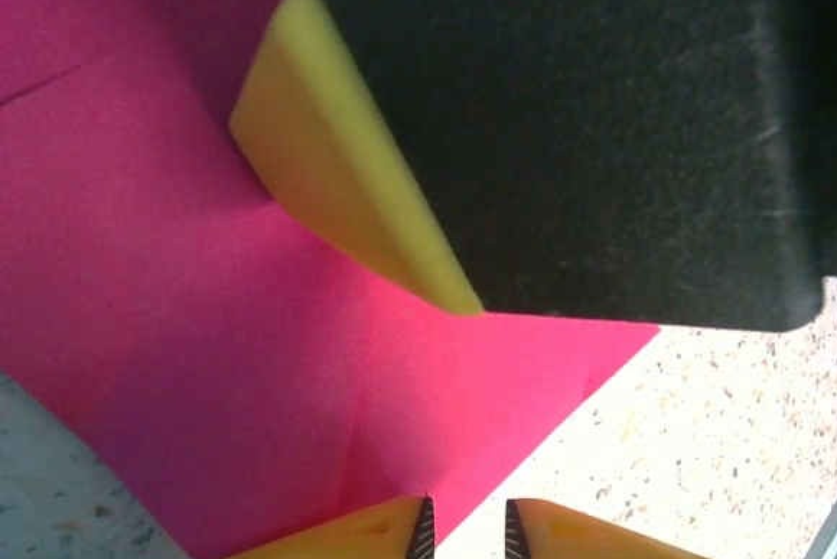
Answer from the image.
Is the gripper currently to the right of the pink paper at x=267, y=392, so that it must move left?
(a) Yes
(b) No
(a)
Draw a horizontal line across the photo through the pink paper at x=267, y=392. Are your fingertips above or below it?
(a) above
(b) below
(b)
